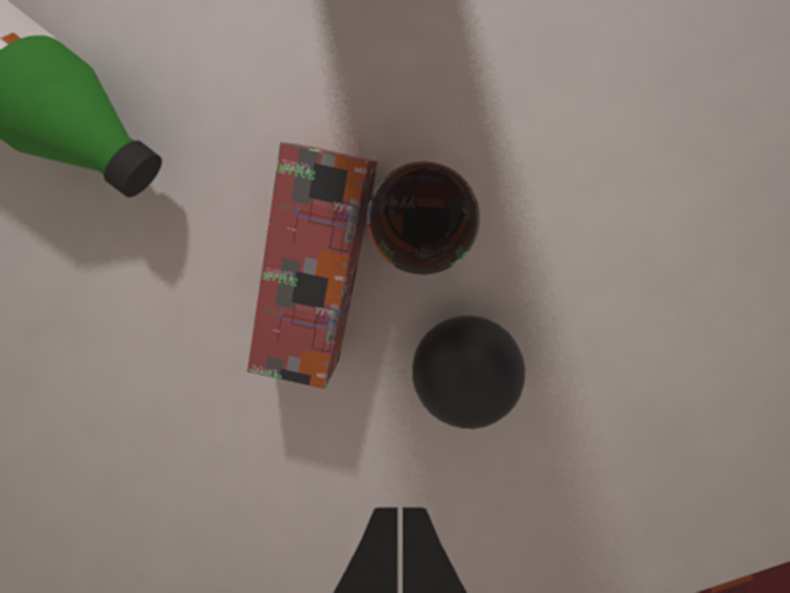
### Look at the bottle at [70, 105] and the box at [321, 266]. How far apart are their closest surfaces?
7.3 centimetres.

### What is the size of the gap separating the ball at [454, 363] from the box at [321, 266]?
4.7 centimetres.

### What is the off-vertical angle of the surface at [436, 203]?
90°.

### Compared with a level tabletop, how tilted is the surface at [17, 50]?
43°.

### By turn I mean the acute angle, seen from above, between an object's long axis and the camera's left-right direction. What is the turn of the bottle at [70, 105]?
38°.

